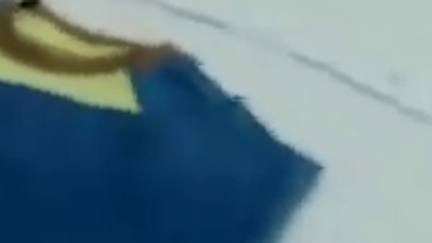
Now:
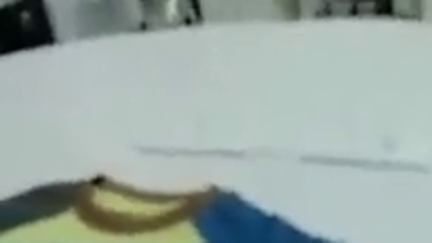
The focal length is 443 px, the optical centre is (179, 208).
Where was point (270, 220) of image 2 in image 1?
[231, 104]
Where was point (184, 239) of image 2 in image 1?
[112, 94]
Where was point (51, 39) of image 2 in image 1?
out of view
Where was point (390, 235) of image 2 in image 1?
[379, 177]
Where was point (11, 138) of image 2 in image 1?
out of view
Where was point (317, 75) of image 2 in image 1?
out of view
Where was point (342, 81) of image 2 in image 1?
out of view
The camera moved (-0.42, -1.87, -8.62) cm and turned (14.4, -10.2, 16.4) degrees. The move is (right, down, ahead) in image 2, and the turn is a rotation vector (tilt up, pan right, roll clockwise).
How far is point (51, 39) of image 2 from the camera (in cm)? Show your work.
Match in image 1: out of view, so can't triangulate
Depth ≈ 261.4 cm
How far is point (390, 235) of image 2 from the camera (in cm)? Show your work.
Match in image 1: (379, 177)
Lens distortion: too large to triangulate
Depth ≈ 29.2 cm
